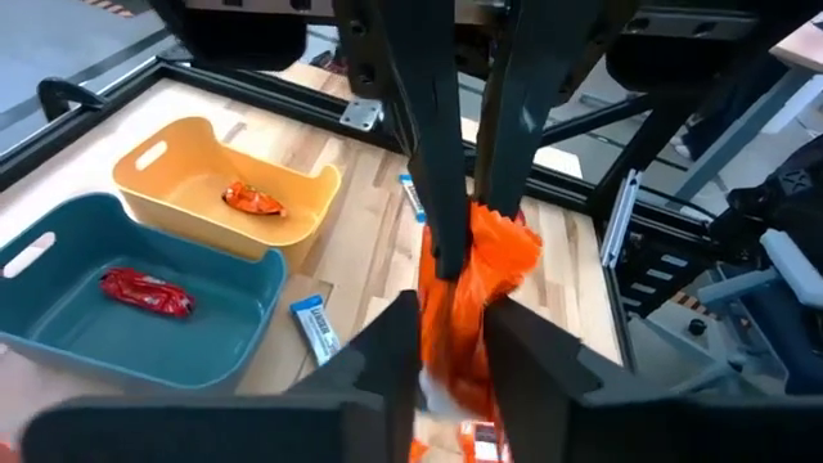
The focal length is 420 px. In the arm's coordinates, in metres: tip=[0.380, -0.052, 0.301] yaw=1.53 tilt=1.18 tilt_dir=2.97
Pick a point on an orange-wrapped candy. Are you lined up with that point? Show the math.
Orange-wrapped candy: at (488, 273)
Spot straight below the gripper: (453, 308)
Offset right in the picture ≈ 0.003 m
Offset up in the picture ≈ 0.000 m
Picture right, in the arm's axes = (cos(yaw), sin(yaw)) = (cos(1.53), sin(1.53)) = (0.041, 0.999)
Picture up, in the arm's axes = (-sin(yaw), cos(yaw)) = (-0.999, 0.041)
Move = offset right × picture right + offset up × picture up = 0.003 × (0.041, 0.999) + 0.000 × (-0.999, 0.041) = (0.000, 0.003) m
Goal = tip + move = (0.380, -0.052) + (0.000, 0.003) = (0.380, -0.049) m
Distance to move = √(0.000² + 0.003²) = 0.003 m
Lined up (within 0.02 m)? 0.003 < 0.02, so yes
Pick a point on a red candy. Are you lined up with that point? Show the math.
Red candy: at (145, 292)
Spot straight below the gripper: (453, 308)
Offset right in the picture ≈ -0.189 m
Offset up in the picture ≈ 0.176 m
Picture right, in the arm's axes = (cos(yaw), sin(yaw)) = (cos(1.53), sin(1.53)) = (0.041, 0.999)
Picture up, in the arm's axes = (-sin(yaw), cos(yaw)) = (-0.999, 0.041)
Move = offset right × picture right + offset up × picture up = -0.189 × (0.041, 0.999) + 0.176 × (-0.999, 0.041) = (-0.184, -0.182) m
Goal = tip + move = (0.380, -0.052) + (-0.184, -0.182) = (0.196, -0.234) m
Distance to move = √((-0.184)² + (-0.182)²) = 0.259 m
Lined up (within 0.02 m)? 0.259 ≥ 0.02, so no
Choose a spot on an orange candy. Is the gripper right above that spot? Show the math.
Orange candy: at (253, 198)
Spot straight below the gripper: (453, 308)
Offset right in the picture ≈ -0.130 m
Offset up in the picture ≈ 0.321 m
Picture right, in the arm's axes = (cos(yaw), sin(yaw)) = (cos(1.53), sin(1.53)) = (0.041, 0.999)
Picture up, in the arm's axes = (-sin(yaw), cos(yaw)) = (-0.999, 0.041)
Move = offset right × picture right + offset up × picture up = -0.130 × (0.041, 0.999) + 0.321 × (-0.999, 0.041) = (-0.326, -0.117) m
Goal = tip + move = (0.380, -0.052) + (-0.326, -0.117) = (0.054, -0.169) m
Distance to move = √((-0.326)² + (-0.117)²) = 0.346 m
Lined up (within 0.02 m)? 0.346 ≥ 0.02, so no
